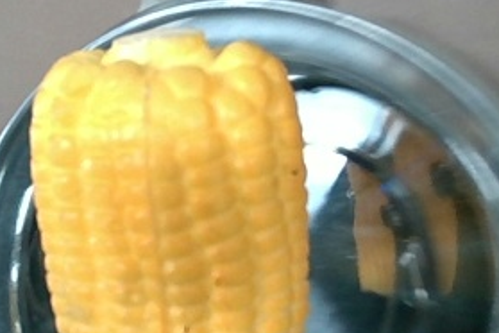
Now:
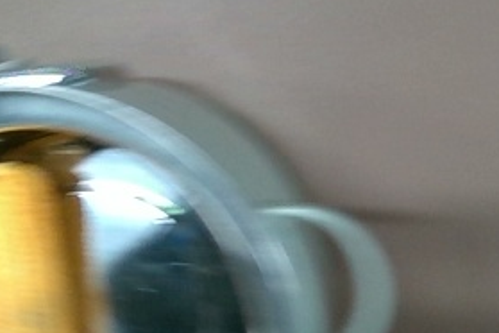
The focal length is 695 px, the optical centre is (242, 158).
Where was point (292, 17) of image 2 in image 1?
out of view
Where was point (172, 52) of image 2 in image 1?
out of view
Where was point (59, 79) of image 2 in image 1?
out of view
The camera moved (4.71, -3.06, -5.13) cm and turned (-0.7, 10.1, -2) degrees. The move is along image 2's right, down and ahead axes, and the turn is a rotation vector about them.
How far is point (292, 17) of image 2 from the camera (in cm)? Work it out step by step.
Same point in image 1: out of view, so can't triangulate
Estimated depth ≈ 40.1 cm
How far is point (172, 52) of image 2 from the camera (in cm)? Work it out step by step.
Same point in image 1: out of view, so can't triangulate
Estimated depth ≈ 41.4 cm
